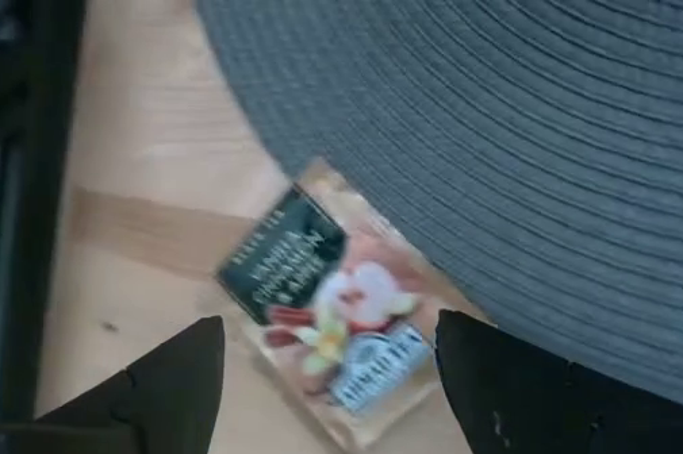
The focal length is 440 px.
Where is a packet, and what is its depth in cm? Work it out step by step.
Pixel: (342, 295)
Opposite edges: (253, 229), (426, 396)
Size in pixels = √((426 − 253)² + (396 − 229)²) = 240 px
True size ≈ 8.1 cm
Depth = focal length × true size / size in pixels = 440 × 8.1 / 240 = 14.8 cm
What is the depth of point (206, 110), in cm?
16.6
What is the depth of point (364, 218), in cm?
14.4
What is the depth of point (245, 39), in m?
0.16
